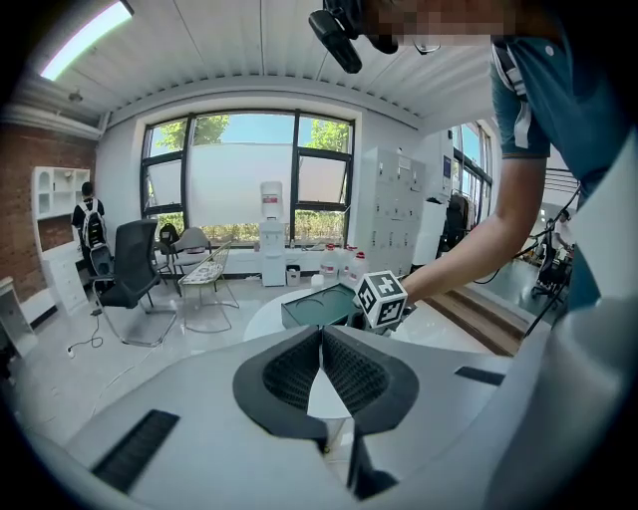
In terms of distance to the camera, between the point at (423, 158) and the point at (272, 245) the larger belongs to the point at (423, 158).
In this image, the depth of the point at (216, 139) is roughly 1.98 m.
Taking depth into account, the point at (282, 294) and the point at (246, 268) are 0.78 m apart.
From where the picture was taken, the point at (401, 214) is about 2.24 m away.
